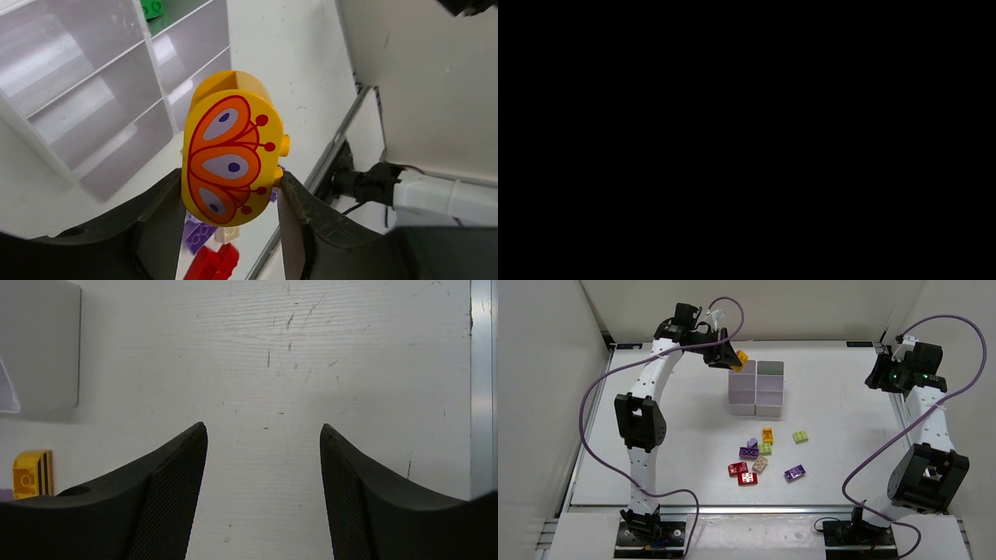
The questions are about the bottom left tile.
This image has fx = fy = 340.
The camera sees the yellow lego at (34, 471) at a depth of 378 millimeters.
Relative to the end effector, the yellow lego at (34, 471) falls on the left.
